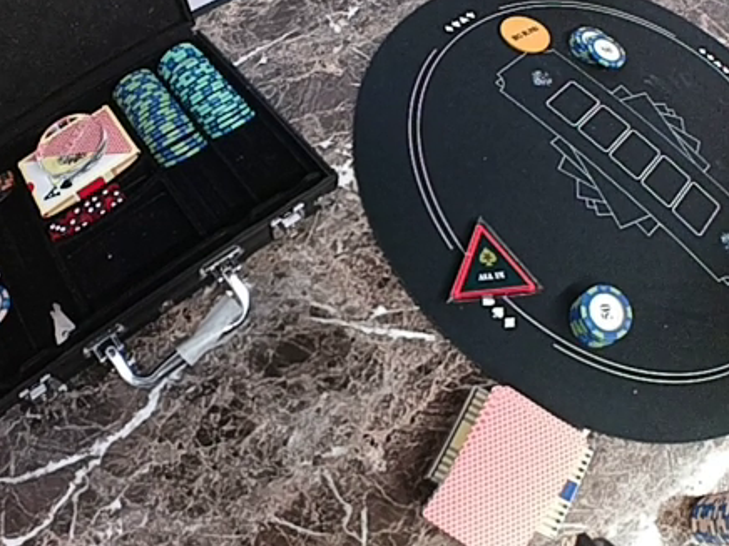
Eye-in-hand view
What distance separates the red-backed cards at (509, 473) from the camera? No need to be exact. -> 31 cm
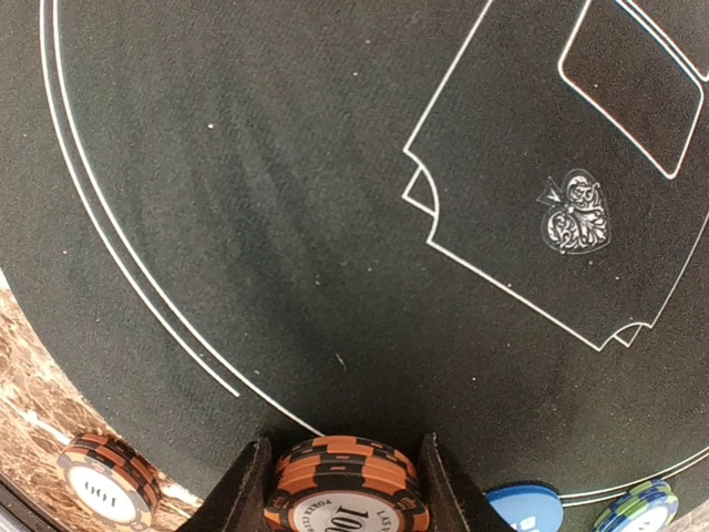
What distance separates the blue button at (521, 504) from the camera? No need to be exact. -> 9 cm
